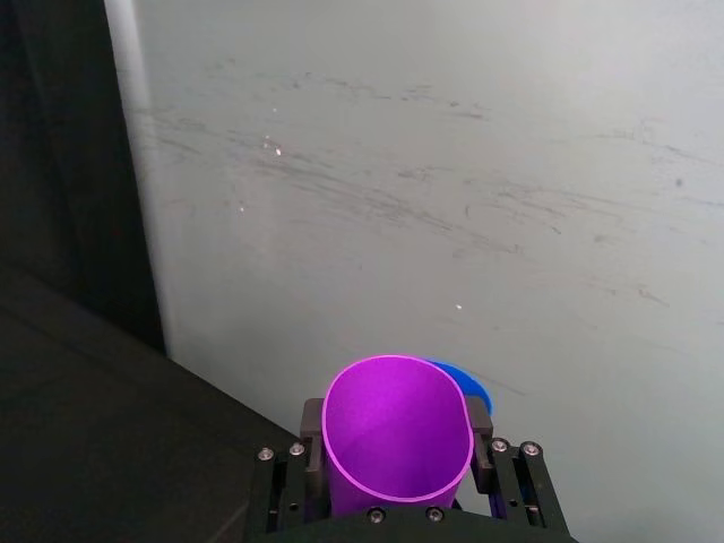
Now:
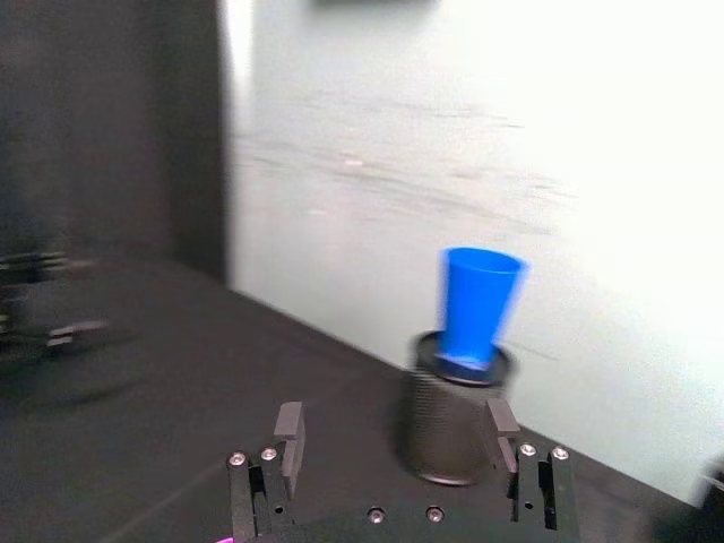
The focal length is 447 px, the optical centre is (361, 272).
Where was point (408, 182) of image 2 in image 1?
[345, 180]
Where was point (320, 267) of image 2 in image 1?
[250, 272]
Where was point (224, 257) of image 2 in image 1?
[138, 258]
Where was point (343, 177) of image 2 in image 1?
[267, 168]
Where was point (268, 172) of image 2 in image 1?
[180, 158]
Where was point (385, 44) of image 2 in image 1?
out of view
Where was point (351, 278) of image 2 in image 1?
[285, 288]
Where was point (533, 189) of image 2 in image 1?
[496, 197]
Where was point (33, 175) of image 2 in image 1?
out of view
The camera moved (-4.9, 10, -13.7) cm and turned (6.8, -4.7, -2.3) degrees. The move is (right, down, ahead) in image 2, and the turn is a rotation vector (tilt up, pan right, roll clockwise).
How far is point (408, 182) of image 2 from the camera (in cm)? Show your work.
In image 1: (345, 180)
Lens distortion: small
Corrected for the turn = (345, 180) rotated by (-6.8, 4.7, 2.3) degrees = (384, 234)
Parallax in y = 234 − 182 = 52 px
Pixels from centre = 234 − 272 = -38 px
Depth = (focal length × move down − pixels from centre × move ahead) ÷ parallax = (447 × 10 − (-38) × (-13.7)) ÷ 52 = (4470 − 520.6) ÷ 52 = 3949.4 ÷ 52 = 76.0 cm
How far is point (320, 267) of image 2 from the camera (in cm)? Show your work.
In image 1: (250, 272)
Lens distortion: small
Corrected for the turn = (250, 272) rotated by (-6.8, 4.7, 2.3) degrees = (287, 321)
Parallax in y = 321 − 267 = 54 px
Pixels from centre = 321 − 272 = 49 px
Depth = (focal length × move down − pixels from centre × move ahead) ÷ parallax = (447 × 10 − 49 × (-13.7)) ÷ 54 = (4470 − (-671.3)) ÷ 54 = 5141.3 ÷ 54 = 95.2 cm
